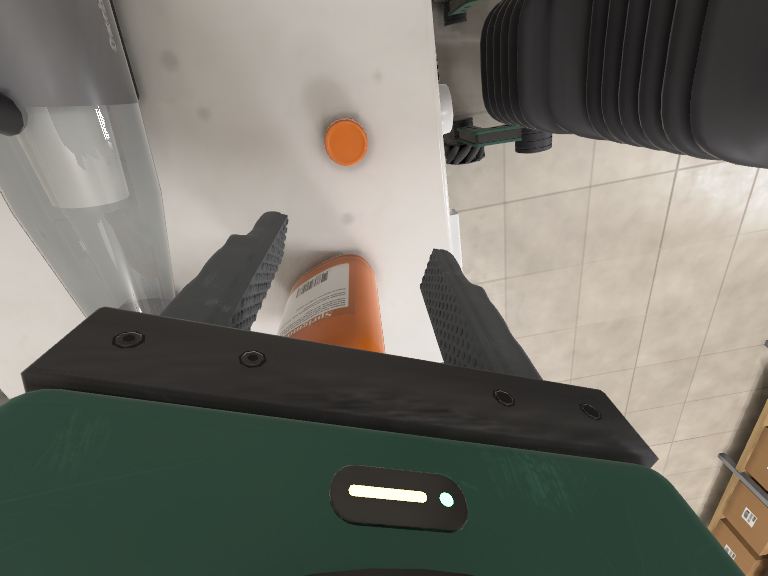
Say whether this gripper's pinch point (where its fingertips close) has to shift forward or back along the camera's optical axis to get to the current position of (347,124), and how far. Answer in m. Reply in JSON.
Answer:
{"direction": "forward", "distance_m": 0.129}

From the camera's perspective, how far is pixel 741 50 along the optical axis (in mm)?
353

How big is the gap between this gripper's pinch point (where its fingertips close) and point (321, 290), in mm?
154

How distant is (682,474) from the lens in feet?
6.94

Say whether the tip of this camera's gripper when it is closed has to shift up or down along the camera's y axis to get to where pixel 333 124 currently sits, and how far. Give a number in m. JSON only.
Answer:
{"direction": "up", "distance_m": 0.123}

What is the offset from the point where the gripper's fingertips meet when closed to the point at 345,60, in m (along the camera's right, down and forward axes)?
(-0.020, -0.177, 0.127)

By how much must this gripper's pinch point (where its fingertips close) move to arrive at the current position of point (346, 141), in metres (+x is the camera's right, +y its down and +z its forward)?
(-0.020, -0.111, 0.136)

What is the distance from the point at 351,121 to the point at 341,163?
0.118ft

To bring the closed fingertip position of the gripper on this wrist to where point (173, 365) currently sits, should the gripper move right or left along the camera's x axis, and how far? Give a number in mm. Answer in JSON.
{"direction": "left", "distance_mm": 22}

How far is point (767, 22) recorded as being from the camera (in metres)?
0.34

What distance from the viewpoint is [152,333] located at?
0.07m

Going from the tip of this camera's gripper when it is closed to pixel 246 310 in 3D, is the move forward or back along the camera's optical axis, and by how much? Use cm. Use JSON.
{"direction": "back", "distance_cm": 7.3}

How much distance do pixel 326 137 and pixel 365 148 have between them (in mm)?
35

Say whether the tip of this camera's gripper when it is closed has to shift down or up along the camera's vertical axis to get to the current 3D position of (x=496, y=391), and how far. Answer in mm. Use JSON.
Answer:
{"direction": "down", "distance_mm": 39}

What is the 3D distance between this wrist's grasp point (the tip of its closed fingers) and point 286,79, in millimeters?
221

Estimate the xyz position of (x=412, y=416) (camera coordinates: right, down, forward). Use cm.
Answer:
(0.5, 2.3, 6.4)

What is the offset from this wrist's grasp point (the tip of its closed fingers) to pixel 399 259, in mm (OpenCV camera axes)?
(30, -14, 219)

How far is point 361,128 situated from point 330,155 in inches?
1.41

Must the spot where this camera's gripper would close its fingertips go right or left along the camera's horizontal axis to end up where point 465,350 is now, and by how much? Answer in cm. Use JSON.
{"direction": "right", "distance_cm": 4.1}

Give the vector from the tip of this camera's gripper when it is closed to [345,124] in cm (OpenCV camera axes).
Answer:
(-2.0, -12.3, 12.9)
